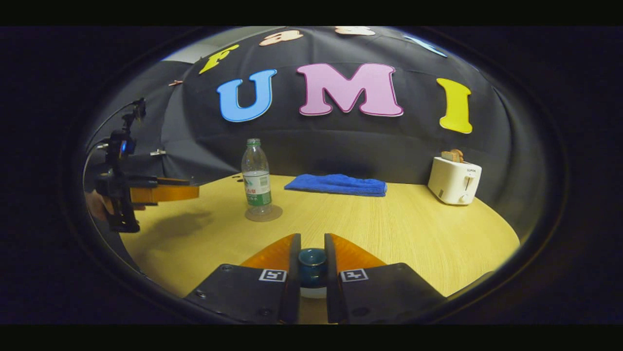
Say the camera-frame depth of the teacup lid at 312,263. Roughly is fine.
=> 9 centimeters
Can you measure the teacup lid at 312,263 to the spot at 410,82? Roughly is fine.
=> 68 centimeters
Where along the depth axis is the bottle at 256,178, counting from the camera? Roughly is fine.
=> 36 centimeters
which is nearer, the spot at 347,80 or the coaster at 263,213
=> the coaster at 263,213
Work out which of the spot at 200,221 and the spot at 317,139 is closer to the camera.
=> the spot at 200,221
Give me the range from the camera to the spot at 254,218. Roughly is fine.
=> 39 centimeters
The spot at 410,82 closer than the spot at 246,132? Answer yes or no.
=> yes
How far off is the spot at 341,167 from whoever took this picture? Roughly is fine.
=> 63 centimeters
